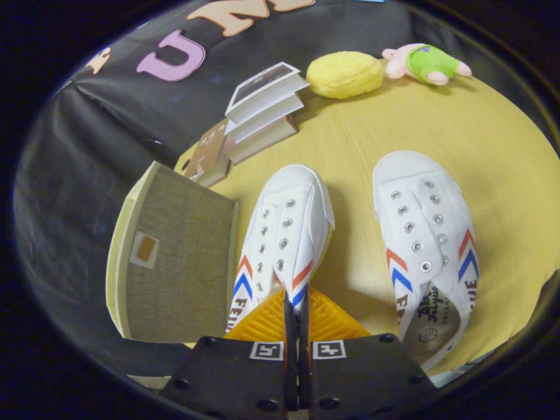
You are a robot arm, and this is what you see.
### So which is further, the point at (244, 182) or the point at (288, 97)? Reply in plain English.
The point at (244, 182).

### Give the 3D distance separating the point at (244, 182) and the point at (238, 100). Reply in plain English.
About 8.2 inches apart.

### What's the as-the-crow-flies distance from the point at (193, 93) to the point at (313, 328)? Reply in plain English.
Around 37.9 inches, point to point.

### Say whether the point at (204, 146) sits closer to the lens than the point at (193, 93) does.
Yep.

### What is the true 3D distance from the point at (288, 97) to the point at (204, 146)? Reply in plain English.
approx 13.4 inches

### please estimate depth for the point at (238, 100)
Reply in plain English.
Around 13.1 inches.

